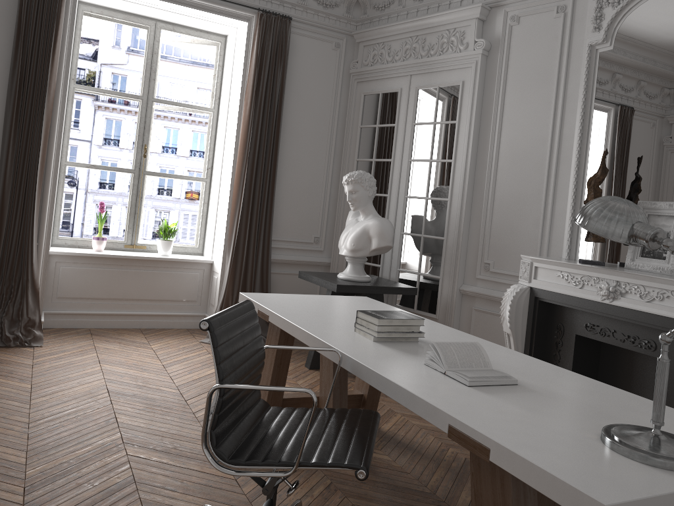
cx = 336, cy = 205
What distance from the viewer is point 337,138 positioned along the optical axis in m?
6.02

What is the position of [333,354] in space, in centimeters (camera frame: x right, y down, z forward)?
(-1, 61, 240)

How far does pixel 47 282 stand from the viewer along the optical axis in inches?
204

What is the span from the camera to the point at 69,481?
2.56m

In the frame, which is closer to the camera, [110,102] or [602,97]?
[602,97]

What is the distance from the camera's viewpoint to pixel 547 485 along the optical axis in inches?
54.2

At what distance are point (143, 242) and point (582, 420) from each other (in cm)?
530

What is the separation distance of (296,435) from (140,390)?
2.21 metres

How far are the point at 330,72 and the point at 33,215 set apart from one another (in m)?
3.06

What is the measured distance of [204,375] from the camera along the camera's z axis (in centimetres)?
430

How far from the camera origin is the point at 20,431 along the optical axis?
3.02 metres

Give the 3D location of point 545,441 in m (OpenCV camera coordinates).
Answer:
(0.56, 0.64, 1.57)

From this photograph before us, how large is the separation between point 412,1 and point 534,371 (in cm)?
409

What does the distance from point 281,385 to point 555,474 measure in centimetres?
207

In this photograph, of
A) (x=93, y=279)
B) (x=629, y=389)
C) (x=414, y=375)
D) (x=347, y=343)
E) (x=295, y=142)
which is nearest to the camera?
(x=414, y=375)

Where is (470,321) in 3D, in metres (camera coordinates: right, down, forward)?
(1.09, 0.95, 4.75)

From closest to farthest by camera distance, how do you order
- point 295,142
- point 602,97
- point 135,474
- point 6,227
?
point 135,474
point 602,97
point 6,227
point 295,142

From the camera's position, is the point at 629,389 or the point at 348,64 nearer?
the point at 629,389

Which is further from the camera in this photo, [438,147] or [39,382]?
[438,147]

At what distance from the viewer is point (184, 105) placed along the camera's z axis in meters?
5.96

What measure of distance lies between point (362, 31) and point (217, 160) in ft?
6.44

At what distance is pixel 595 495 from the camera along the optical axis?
4.18ft

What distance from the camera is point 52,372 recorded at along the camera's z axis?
4.00 meters
